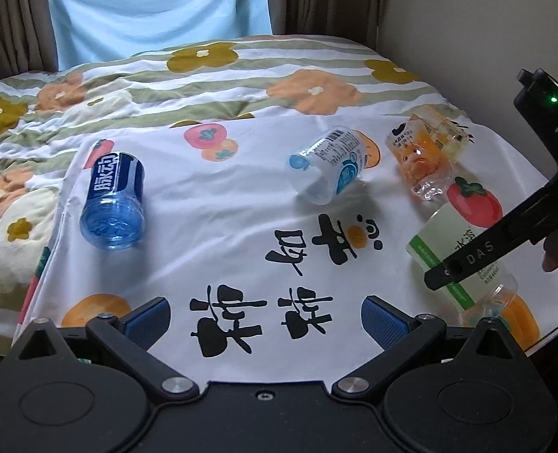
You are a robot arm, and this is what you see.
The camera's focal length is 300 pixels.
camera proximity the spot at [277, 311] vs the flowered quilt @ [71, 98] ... The spot at [277, 311].
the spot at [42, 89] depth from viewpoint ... 84.8 cm.
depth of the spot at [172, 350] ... 21.6 cm.
